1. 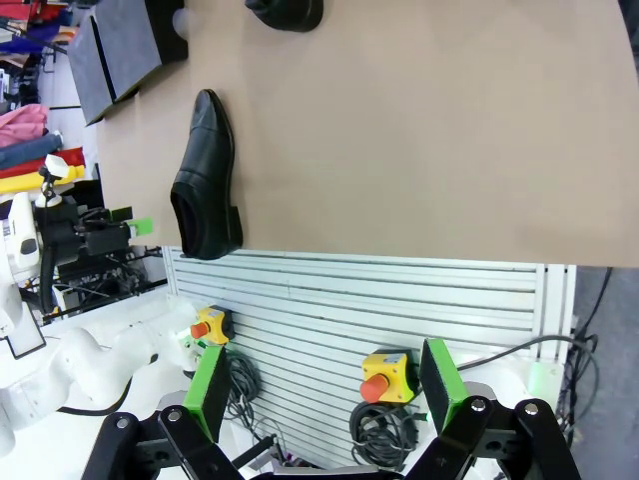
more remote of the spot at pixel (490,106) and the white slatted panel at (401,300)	white slatted panel at (401,300)
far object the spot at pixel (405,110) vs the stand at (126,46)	stand at (126,46)
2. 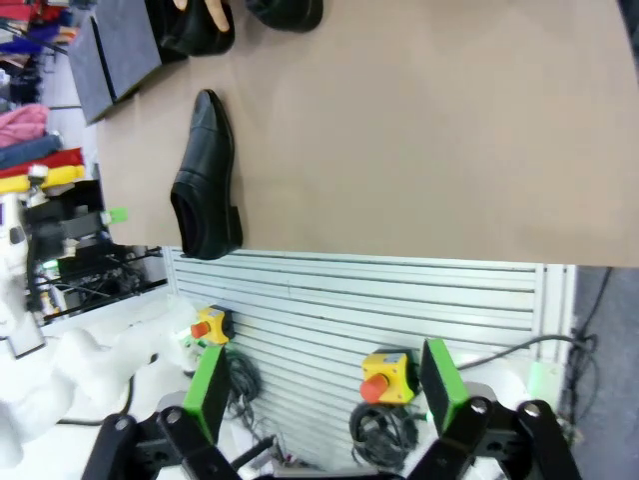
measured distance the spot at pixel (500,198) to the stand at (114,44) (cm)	76.3
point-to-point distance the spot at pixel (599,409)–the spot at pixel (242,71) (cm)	156.7
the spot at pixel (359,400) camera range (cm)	70.1
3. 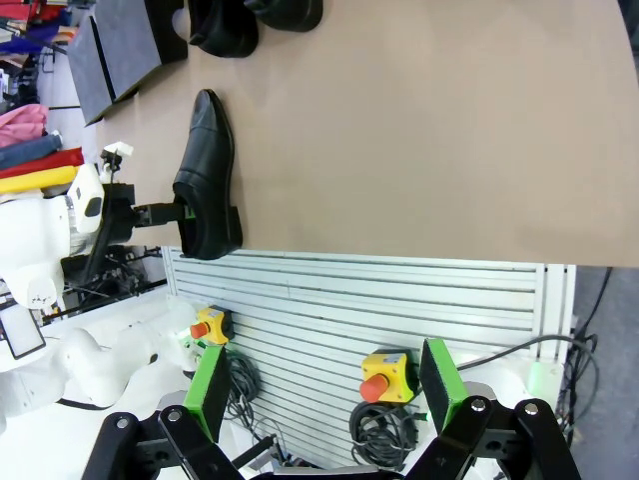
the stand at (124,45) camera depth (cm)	57.2
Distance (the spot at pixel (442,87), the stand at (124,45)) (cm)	61.3
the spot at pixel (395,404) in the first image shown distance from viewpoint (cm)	63.1
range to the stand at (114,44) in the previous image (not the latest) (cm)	59.0
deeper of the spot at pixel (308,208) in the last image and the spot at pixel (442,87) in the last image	spot at pixel (308,208) in the last image
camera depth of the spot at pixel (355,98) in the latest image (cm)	41.1
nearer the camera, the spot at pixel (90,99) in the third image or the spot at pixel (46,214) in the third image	spot at pixel (46,214) in the third image
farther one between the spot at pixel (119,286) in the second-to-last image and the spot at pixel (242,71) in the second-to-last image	spot at pixel (119,286) in the second-to-last image
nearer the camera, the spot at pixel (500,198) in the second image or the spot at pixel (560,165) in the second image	spot at pixel (560,165) in the second image
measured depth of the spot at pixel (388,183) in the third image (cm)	41.3
